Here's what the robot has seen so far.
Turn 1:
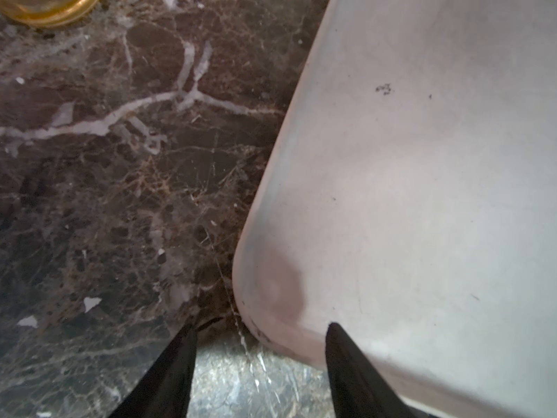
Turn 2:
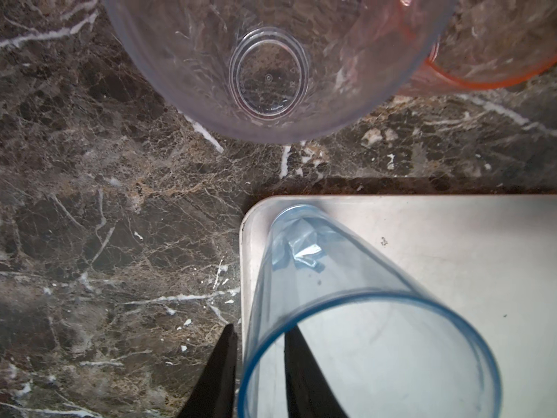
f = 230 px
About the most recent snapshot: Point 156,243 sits 212 mm from the camera.
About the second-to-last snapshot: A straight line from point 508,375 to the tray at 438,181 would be 102 mm long.
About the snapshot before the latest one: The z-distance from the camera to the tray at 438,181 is 130 mm.
